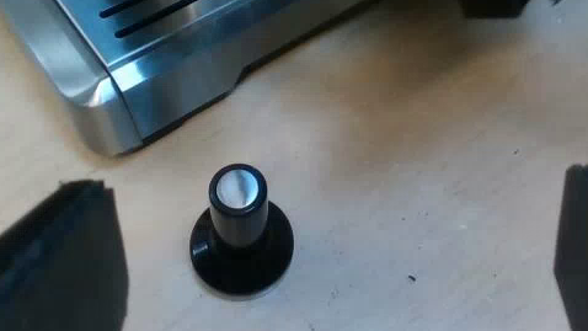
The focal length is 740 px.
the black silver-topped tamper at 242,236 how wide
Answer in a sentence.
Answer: That'd be about 4.7cm.
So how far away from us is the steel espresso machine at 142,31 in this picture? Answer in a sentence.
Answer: I'd estimate 36.8cm.
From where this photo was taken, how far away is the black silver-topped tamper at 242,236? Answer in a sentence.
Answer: It's roughly 32.4cm from the lens.
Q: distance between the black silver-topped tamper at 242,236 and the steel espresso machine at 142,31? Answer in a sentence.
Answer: It's about 11.5cm.
